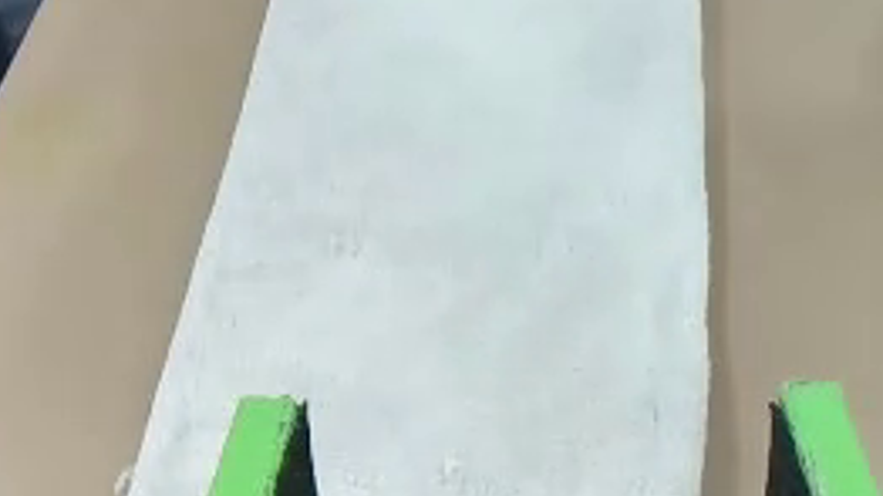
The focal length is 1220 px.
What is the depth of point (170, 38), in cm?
49.6
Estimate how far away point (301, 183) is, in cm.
44.3
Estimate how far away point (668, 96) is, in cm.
46.4
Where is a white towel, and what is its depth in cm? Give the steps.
Pixel: (460, 224)
Endpoints: (219, 191), (707, 213)
Size in pixels = sqrt((707 - 219)**2 + (213 - 191)**2) = 488 px
True size ~ 17.8 cm
Distance from the camera = focal length * true size / size in pixels = 1220 * 17.8 / 488 = 44.5 cm
